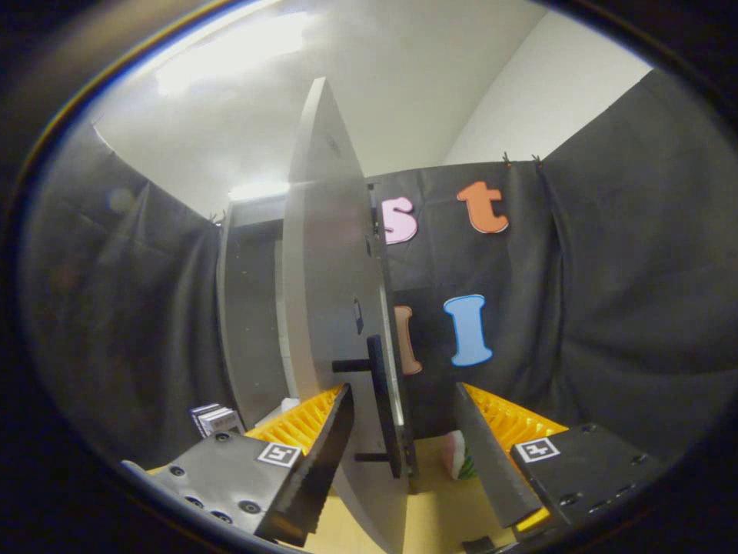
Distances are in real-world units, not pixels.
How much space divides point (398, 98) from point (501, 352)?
193.8 centimetres

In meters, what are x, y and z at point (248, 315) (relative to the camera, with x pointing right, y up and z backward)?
(-0.306, -0.104, -0.578)

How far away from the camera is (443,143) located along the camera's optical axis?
6.355 ft

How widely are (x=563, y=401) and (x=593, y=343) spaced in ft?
1.135

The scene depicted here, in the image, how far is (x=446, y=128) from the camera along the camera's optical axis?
1.730 metres

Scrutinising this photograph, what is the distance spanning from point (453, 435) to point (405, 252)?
789mm

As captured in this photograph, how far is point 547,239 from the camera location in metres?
0.808

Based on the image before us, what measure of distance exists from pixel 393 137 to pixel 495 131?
0.913 meters

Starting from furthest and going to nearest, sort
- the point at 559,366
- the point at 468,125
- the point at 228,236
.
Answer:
1. the point at 468,125
2. the point at 559,366
3. the point at 228,236

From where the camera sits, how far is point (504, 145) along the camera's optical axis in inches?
45.88

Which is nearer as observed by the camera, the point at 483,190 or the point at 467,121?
the point at 483,190

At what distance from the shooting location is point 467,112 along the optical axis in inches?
58.65

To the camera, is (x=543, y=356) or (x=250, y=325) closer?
(x=250, y=325)

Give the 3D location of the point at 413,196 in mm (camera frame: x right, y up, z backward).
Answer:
(180, 391, -1003)

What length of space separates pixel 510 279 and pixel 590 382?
58.5 centimetres

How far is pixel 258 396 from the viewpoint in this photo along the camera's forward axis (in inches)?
20.43

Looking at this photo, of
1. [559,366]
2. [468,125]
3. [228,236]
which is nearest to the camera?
[228,236]

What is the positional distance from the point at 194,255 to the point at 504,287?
4.472 feet

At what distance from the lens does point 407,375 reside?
0.884 metres

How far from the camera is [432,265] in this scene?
0.932 meters

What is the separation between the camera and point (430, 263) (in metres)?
0.935

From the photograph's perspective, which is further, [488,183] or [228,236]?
[488,183]

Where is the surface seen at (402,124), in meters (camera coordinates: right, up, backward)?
(0.212, 1.430, -1.685)
